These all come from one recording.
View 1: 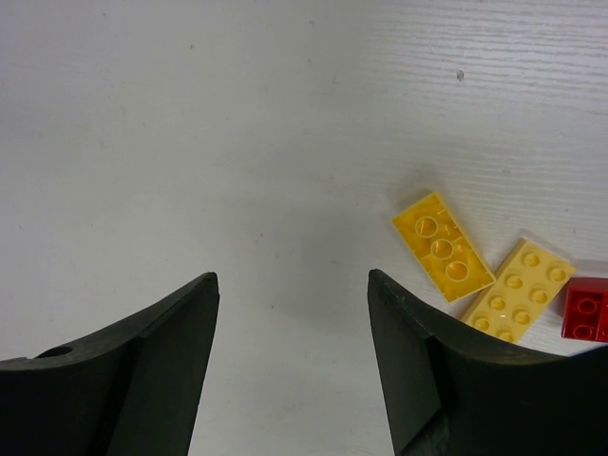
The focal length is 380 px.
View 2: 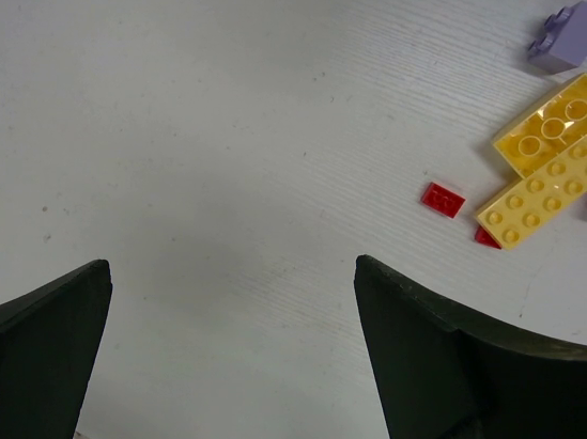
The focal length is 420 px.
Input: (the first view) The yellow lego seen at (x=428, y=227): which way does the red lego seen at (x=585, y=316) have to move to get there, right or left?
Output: Left.
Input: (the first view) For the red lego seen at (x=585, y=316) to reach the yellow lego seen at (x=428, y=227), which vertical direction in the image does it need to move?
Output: Up.
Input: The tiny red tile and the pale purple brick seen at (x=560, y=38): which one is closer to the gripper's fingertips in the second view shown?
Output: The tiny red tile.
